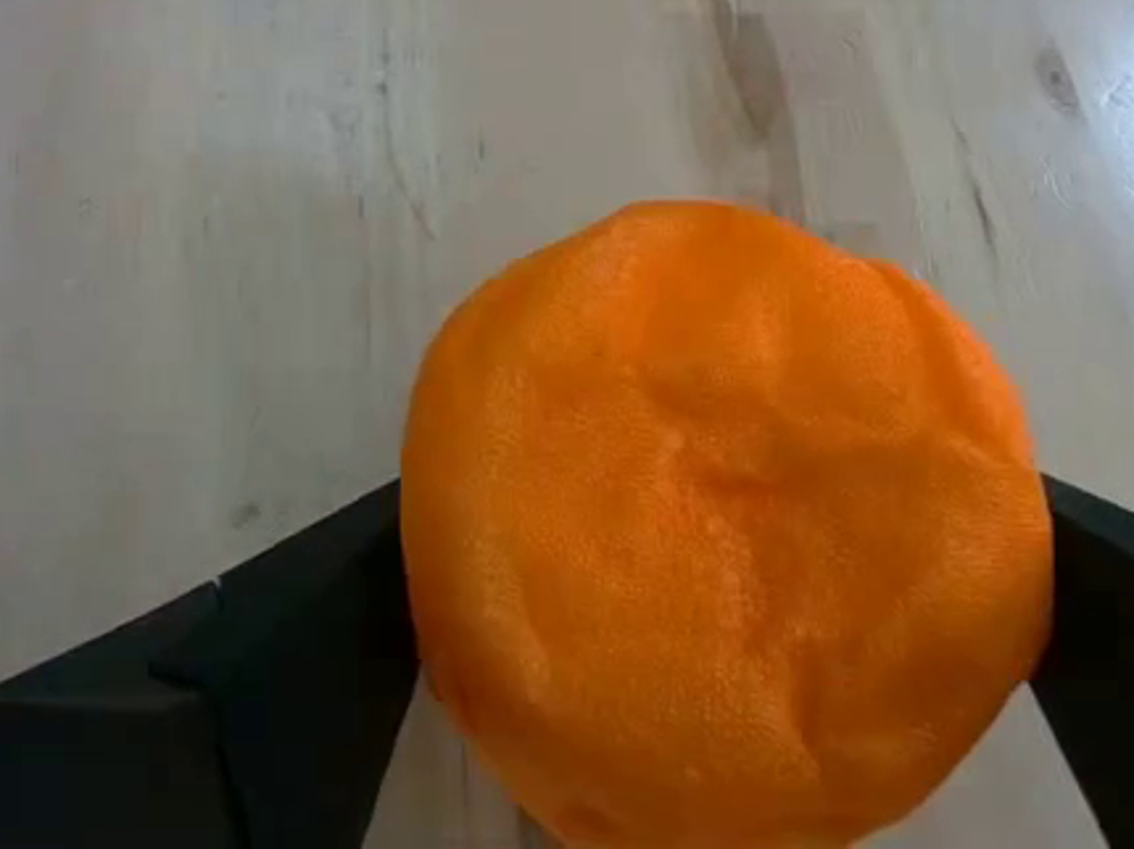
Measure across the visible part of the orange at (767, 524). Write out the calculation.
True span: about 6.3 cm
Edges: (402, 524), (1050, 524)
Span in the image = 1050 - 402 = 648 px
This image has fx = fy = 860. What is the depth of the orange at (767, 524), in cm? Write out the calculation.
Distance = focal length * true span / span in the image = 860 * 6.3 / 648 = 8.4 cm
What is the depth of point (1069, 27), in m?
0.19
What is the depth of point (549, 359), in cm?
8.5
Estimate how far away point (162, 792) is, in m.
0.05
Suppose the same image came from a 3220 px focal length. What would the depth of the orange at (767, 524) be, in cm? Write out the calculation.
Distance = focal length * true span / span in the image = 3220 * 6.3 / 648 = 31.3 cm
